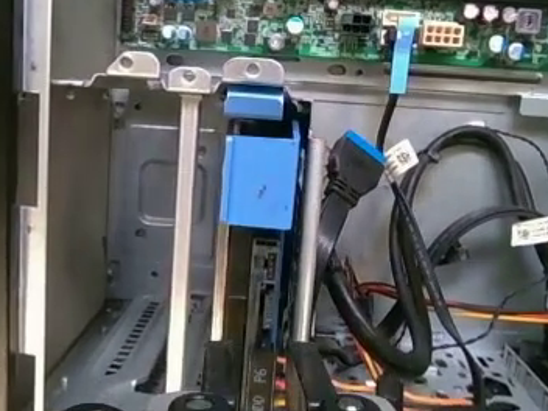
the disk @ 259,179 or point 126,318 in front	the disk @ 259,179
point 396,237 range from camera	30.4 centimeters
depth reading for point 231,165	17.7 centimeters
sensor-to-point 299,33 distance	30.7 centimeters
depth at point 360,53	31.0 centimeters
